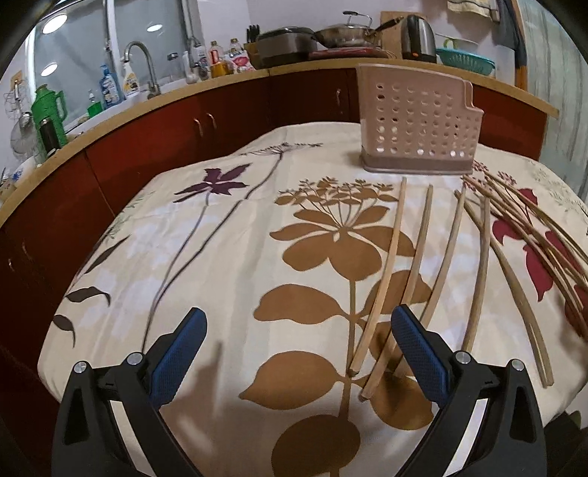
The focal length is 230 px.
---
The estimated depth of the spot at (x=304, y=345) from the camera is 0.132 m.
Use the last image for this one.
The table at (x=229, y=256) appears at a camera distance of 0.202 m.
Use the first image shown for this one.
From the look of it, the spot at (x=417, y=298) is 0.142 m from the camera.
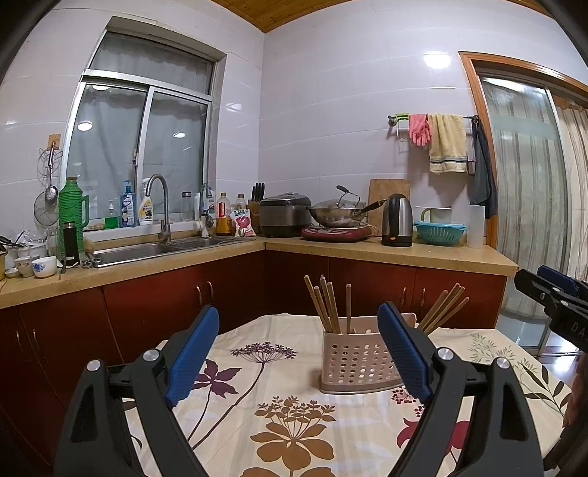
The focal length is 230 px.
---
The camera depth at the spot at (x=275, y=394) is 0.366 m.
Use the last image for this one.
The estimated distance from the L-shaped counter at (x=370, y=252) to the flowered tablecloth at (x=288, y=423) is 0.673 m.
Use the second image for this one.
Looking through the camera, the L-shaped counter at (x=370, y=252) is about 0.834 m away.
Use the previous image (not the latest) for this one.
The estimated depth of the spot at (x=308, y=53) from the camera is 0.835 m.
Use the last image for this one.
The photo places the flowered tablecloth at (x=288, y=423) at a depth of 0.290 m.
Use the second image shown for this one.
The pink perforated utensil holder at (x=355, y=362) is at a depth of 0.349 m.
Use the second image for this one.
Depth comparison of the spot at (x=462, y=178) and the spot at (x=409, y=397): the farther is the spot at (x=462, y=178).
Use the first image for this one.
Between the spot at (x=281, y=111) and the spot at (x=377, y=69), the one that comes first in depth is the spot at (x=377, y=69).
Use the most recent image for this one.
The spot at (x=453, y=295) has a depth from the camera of 0.300 m.
